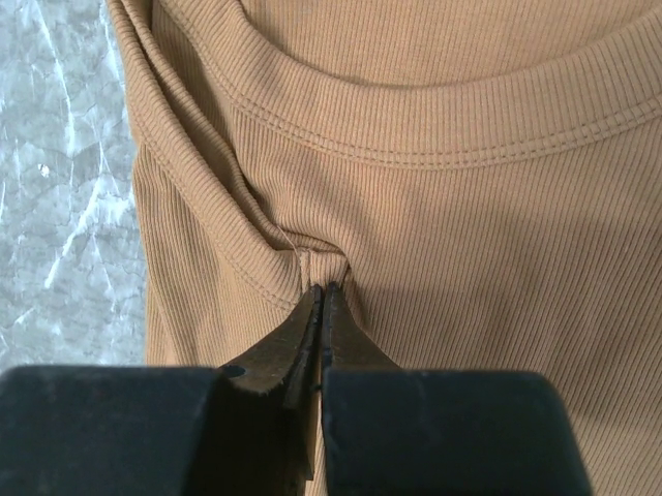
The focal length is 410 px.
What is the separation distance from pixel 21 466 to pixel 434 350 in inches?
5.22

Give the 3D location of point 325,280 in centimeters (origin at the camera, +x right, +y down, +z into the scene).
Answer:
(-0.5, 1.3, 15.0)

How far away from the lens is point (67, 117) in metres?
0.179

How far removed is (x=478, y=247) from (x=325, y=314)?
0.056m

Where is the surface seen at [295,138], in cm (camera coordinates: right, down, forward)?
(-1.5, -3.8, 14.3)

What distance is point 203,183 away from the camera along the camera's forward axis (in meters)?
0.152

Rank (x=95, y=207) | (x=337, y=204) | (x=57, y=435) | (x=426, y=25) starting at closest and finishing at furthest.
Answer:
1. (x=57, y=435)
2. (x=426, y=25)
3. (x=337, y=204)
4. (x=95, y=207)

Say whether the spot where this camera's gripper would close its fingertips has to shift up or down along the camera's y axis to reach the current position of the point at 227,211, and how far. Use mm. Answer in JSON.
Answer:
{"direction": "up", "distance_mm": 32}

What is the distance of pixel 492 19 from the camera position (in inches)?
4.61

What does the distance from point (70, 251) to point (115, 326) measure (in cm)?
4.4

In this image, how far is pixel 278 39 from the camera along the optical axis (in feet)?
0.454

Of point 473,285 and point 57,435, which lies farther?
point 473,285

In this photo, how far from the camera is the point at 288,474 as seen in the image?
70 millimetres

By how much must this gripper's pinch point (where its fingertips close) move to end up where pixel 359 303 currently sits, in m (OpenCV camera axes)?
(0.013, 0.003, 0.003)

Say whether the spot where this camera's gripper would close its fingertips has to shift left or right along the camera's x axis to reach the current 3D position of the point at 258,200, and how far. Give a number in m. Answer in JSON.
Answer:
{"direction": "left", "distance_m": 0.026}

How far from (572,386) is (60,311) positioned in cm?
24.7

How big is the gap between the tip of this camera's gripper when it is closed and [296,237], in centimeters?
2.5

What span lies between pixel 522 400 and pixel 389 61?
0.393 feet

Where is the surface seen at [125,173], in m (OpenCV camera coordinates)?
(-0.093, -0.032, 0.175)

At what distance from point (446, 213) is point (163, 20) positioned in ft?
0.408

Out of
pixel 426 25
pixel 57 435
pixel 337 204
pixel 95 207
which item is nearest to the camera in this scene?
pixel 57 435

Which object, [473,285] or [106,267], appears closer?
[473,285]

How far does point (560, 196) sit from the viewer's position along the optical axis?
0.121 meters

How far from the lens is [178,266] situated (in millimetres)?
170

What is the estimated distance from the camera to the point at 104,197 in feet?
0.604

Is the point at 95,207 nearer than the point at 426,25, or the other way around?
the point at 426,25

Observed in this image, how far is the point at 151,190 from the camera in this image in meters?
0.164
